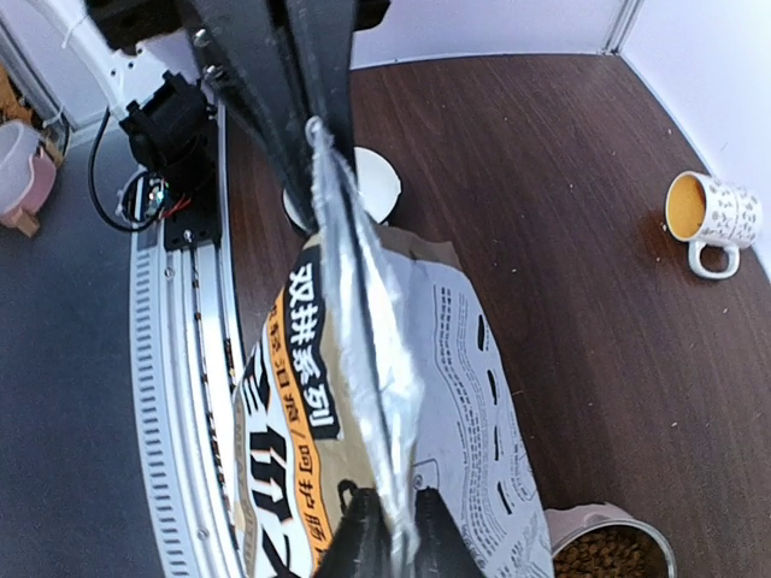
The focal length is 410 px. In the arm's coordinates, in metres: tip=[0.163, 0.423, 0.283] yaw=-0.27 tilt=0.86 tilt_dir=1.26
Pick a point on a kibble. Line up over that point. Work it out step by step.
Kibble: pixel (614, 550)
Going straight down, the gripper lands at: (398, 505)
Offset right in the image ≈ 0.194 m
Offset up in the image ≈ -0.083 m
Image right, in the arm's axes = (cos(yaw), sin(yaw)) = (cos(-0.27), sin(-0.27)) = (0.964, -0.267)
Image up, in the arm's axes = (-sin(yaw), cos(yaw)) = (0.267, 0.964)
Move = offset right * image right + offset up * image up = 0.194 * (0.964, -0.267) + (-0.083) * (0.267, 0.964) = (0.165, -0.132) m
New position = tip + move = (0.163, 0.423) + (0.165, -0.132) = (0.328, 0.291) m
Length of the move = sqrt(0.165^2 + (-0.132)^2) = 0.211 m
Lined up to begin with (within 0.02 m)? 0.211 >= 0.02, so no
